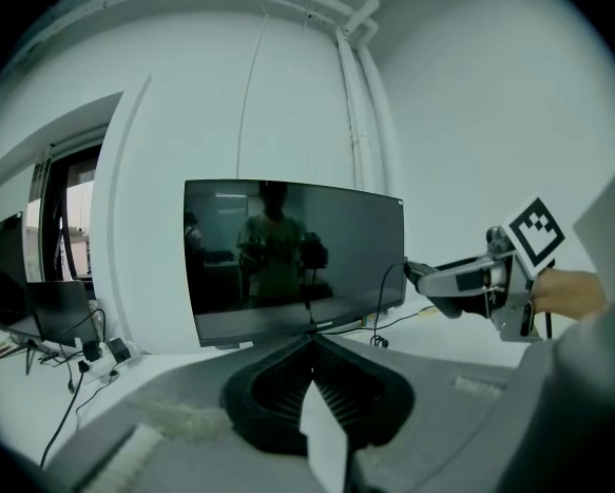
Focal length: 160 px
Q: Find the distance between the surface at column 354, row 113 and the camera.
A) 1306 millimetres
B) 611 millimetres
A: B
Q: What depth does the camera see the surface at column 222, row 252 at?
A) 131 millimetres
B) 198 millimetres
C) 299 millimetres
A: C
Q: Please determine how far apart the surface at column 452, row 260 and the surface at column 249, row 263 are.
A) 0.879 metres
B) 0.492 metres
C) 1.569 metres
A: A
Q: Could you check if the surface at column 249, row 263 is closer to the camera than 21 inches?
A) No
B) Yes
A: B
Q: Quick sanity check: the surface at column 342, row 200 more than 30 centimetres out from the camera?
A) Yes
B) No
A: A
